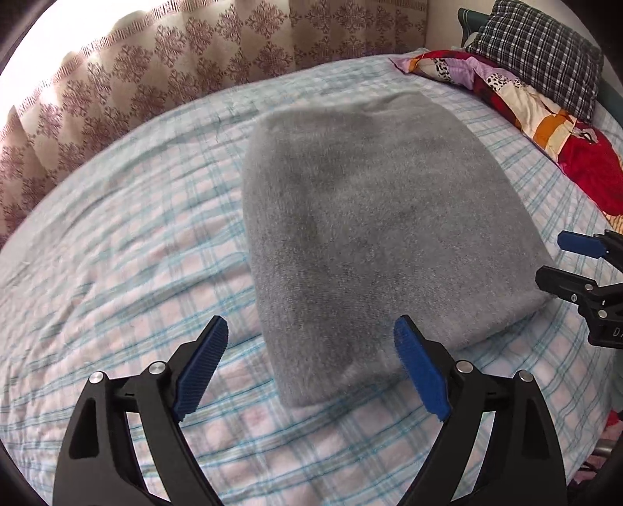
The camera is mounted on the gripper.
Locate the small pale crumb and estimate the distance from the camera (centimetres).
not visible

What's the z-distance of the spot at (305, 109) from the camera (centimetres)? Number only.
20.5

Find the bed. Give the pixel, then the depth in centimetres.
(117, 273), 18.9 cm

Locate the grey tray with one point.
not in view

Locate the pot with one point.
no pot in view

